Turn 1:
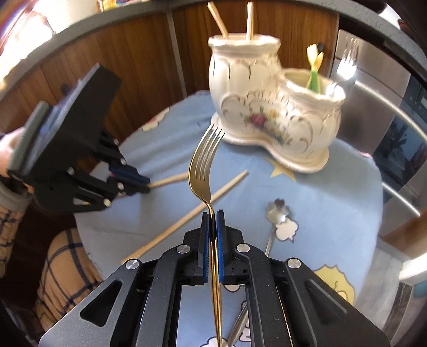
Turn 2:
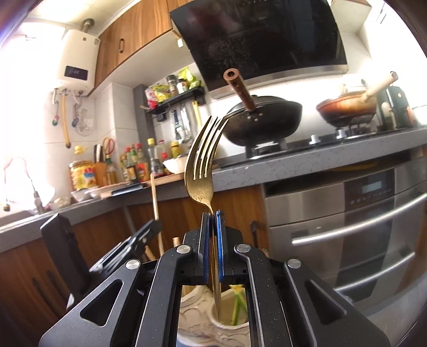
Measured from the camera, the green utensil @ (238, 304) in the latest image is 186 mm away.
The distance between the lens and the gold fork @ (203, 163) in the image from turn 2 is 129 mm.
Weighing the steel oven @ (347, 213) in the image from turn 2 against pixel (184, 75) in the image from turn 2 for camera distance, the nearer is the steel oven @ (347, 213) in the image from turn 2.
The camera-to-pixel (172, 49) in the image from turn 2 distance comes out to 740 mm.
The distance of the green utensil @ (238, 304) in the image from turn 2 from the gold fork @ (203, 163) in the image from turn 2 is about 212 mm.
